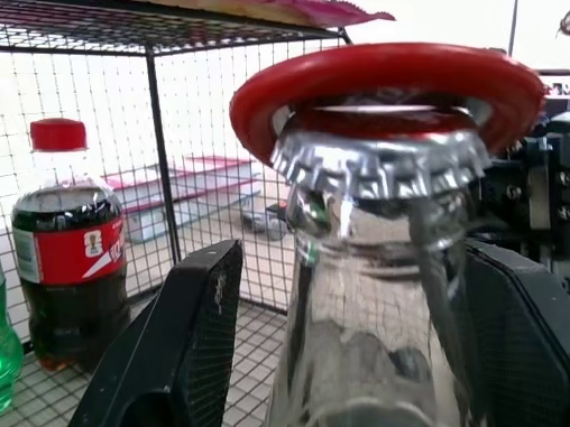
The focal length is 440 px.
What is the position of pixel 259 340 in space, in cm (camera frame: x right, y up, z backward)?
(-1.8, -9.3, -32.4)

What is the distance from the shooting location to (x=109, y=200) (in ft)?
0.954

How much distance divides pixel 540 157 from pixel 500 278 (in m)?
0.082

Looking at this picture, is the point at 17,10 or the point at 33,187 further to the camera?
the point at 33,187

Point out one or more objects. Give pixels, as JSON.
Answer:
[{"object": "crimped cap", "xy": [378, 159]}]

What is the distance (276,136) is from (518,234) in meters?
0.108

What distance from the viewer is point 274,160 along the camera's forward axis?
7.5 cm

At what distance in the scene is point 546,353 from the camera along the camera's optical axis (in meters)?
0.060

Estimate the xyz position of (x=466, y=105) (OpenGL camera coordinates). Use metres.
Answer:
(0.027, 0.016, -0.065)

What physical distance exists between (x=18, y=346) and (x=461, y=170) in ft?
0.988

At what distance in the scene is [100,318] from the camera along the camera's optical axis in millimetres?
294

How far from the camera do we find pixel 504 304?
0.235 ft

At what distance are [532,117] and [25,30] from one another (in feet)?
0.816

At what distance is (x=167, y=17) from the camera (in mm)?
177

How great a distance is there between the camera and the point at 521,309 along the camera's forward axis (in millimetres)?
67

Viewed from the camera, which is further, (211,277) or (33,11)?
(33,11)

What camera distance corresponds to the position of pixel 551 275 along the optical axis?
7.3 centimetres

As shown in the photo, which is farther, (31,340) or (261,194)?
(261,194)
